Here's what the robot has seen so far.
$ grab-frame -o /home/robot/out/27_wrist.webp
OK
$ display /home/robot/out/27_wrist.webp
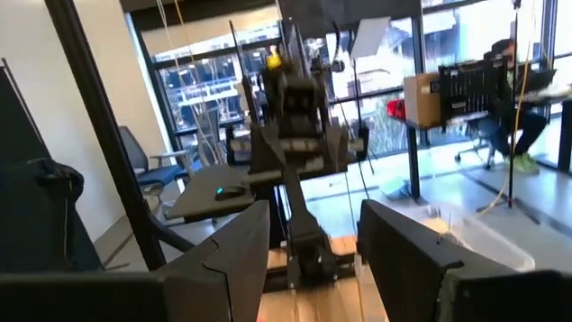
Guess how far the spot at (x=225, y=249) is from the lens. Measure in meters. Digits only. 0.07
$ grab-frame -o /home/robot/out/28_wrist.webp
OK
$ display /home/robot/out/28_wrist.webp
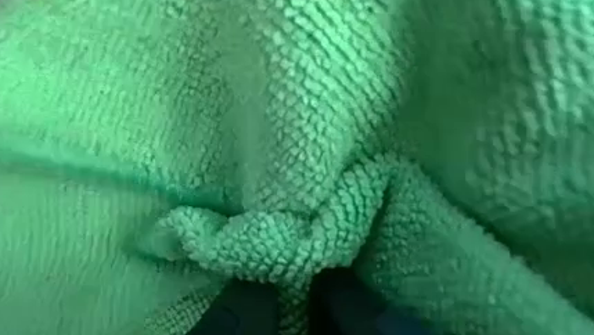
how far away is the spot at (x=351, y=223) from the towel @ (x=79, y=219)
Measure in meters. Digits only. 0.06
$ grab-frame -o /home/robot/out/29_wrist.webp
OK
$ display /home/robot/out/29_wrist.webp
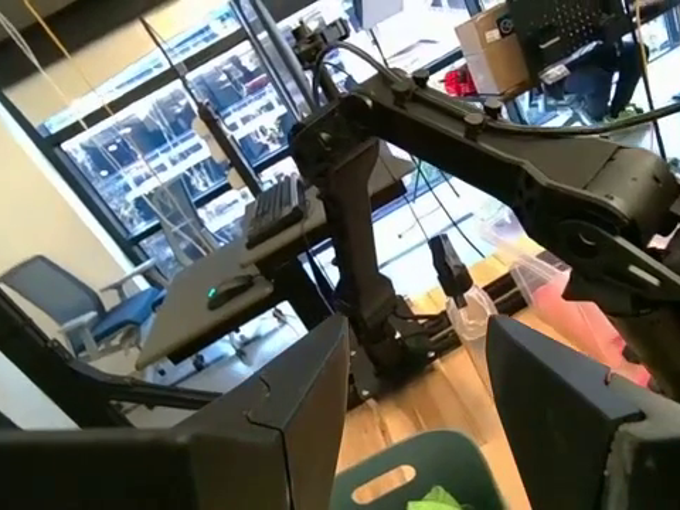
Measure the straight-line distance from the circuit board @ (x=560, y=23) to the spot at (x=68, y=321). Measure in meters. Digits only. 3.24
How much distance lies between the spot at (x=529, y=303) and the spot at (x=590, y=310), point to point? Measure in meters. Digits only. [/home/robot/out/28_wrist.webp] 0.02
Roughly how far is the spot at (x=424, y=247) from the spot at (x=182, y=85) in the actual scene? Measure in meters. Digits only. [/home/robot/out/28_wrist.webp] 0.06
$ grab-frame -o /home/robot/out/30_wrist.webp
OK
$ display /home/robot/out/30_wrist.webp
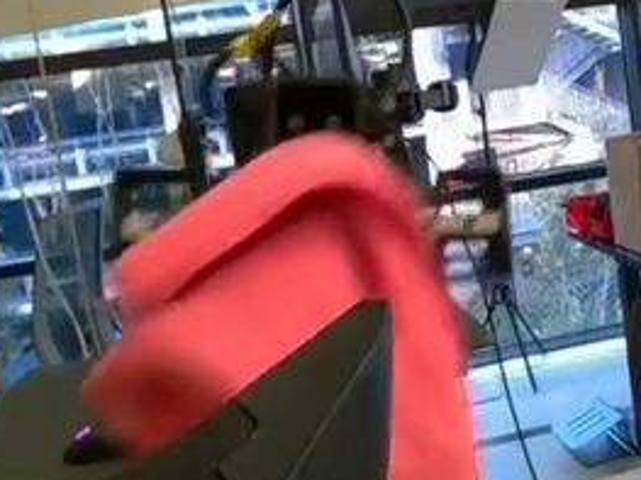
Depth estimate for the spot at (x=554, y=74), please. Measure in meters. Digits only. 3.51
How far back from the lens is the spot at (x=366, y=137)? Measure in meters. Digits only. 0.40
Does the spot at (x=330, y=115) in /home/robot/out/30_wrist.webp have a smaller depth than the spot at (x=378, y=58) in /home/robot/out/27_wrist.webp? yes
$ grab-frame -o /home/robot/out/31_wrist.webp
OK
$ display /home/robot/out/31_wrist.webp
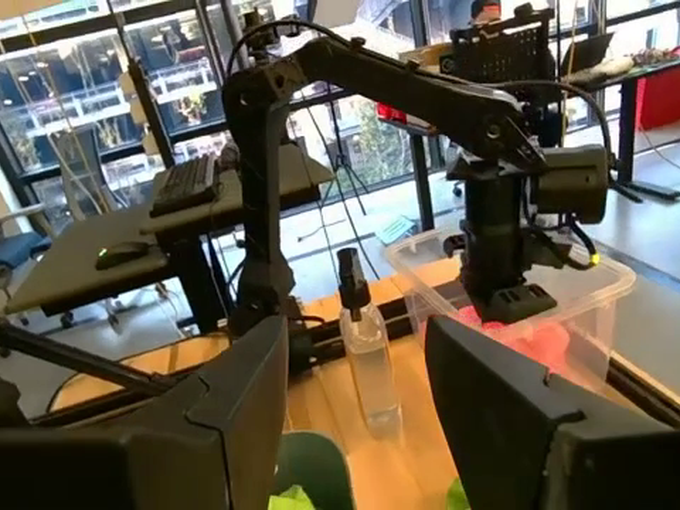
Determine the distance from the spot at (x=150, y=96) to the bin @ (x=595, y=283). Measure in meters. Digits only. 2.13
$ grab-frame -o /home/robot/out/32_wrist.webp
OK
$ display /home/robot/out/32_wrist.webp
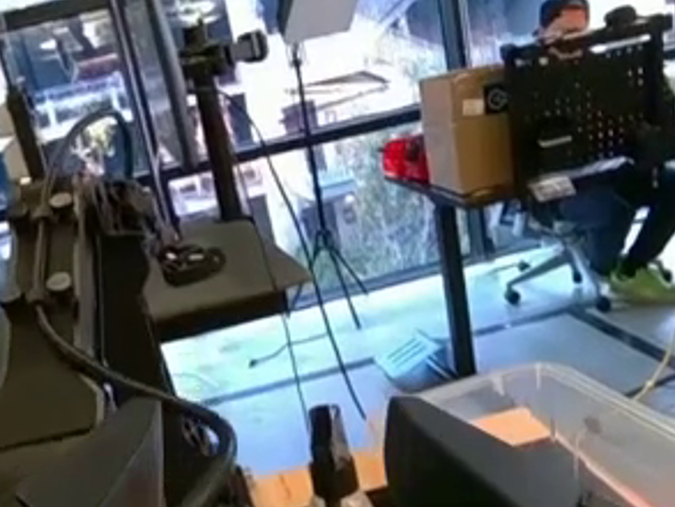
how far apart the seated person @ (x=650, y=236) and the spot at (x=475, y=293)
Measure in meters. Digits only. 0.81
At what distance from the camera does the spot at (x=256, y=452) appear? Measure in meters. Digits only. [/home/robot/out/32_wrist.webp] 2.59
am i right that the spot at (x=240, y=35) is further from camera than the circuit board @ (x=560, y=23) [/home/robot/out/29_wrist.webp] yes
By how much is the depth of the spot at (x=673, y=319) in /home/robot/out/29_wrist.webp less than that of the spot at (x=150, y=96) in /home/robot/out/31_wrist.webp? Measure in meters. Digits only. 1.85
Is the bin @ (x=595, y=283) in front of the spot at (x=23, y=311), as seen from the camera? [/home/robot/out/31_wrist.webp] yes
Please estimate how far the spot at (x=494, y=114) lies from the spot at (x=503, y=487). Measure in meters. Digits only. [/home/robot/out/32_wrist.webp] 2.39
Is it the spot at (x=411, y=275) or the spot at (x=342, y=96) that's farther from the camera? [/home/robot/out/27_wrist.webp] spot at (x=342, y=96)
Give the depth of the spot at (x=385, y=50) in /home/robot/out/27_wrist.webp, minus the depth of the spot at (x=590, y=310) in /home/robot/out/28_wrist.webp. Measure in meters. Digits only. 3.28
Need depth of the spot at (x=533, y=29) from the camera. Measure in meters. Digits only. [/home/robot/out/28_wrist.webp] 0.08
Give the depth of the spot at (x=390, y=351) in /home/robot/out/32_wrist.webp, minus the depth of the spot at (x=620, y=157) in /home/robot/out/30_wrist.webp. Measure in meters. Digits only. 0.82
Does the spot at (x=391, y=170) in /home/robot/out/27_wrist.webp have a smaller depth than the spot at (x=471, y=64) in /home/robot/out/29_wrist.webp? no
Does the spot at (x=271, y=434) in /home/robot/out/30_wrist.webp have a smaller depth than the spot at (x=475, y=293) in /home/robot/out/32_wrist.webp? yes
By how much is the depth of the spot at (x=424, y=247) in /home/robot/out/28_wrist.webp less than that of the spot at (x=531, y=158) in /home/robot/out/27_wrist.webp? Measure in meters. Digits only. 2.66
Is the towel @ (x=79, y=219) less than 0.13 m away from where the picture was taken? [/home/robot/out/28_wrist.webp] yes
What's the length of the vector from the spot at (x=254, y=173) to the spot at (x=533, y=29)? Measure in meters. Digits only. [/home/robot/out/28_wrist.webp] 0.06
